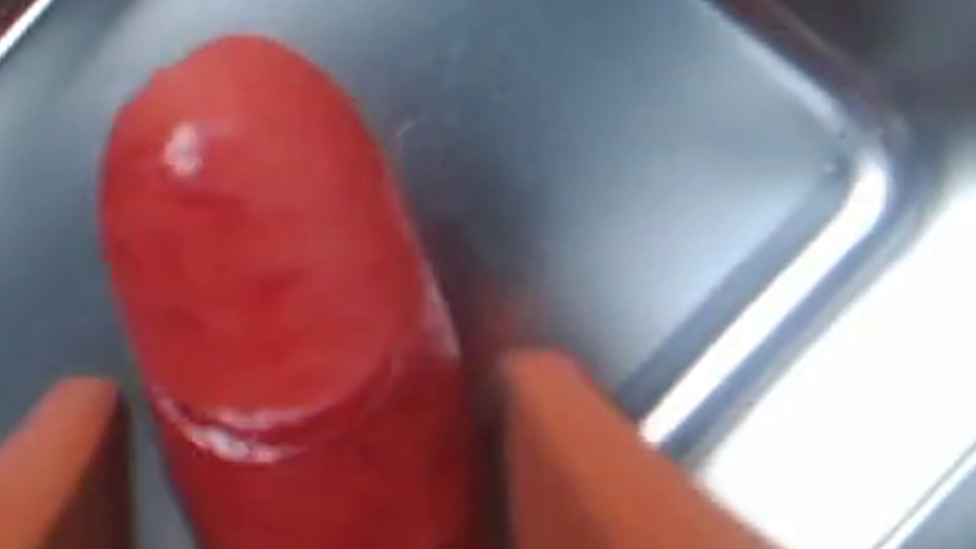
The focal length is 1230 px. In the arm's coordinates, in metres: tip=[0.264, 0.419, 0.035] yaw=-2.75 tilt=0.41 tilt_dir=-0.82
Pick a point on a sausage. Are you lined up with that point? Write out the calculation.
Sausage: pixel (275, 310)
Spot straight below the gripper: (325, 476)
Offset right in the picture ≈ -0.002 m
Offset up in the picture ≈ 0.018 m
Picture right, in the arm's axes = (cos(yaw), sin(yaw)) = (cos(-2.75), sin(-2.75)) = (-0.924, -0.382)
Picture up, in the arm's axes = (-sin(yaw), cos(yaw)) = (0.382, -0.924)
Move = offset right × picture right + offset up × picture up = -0.002 × (-0.924, -0.382) + 0.018 × (0.382, -0.924) = (0.009, -0.016) m
Goal = tip + move = (0.264, 0.419) + (0.009, -0.016) = (0.273, 0.403) m
Distance to move = √(0.009² + (-0.016)²) = 0.018 m
Lined up (within 0.02 m)? 0.018 < 0.02, so yes
